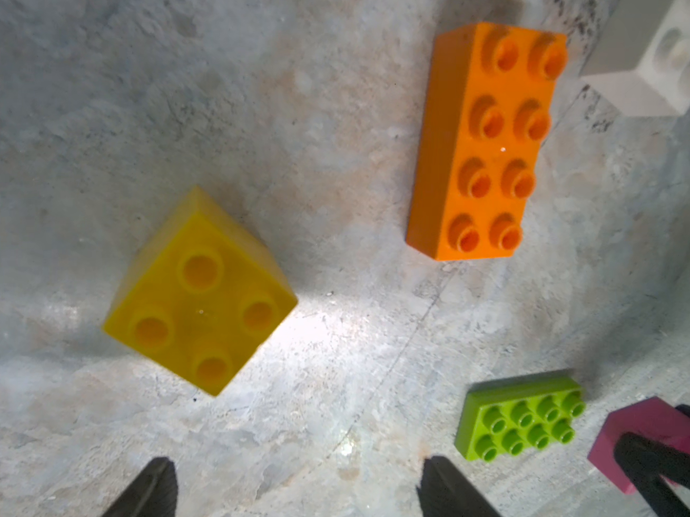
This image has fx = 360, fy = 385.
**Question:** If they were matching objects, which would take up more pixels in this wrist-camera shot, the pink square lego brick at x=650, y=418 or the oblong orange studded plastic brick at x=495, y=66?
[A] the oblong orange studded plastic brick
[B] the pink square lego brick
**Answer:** [A]

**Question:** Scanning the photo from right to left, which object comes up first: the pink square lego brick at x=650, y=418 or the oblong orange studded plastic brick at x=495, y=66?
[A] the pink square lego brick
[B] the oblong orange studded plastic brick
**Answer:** [A]

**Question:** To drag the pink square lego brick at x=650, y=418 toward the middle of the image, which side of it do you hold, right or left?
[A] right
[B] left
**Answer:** [B]

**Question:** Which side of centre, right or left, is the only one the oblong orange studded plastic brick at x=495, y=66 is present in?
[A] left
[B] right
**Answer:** [B]

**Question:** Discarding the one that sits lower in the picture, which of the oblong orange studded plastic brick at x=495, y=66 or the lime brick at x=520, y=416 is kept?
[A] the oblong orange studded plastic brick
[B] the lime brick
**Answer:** [A]

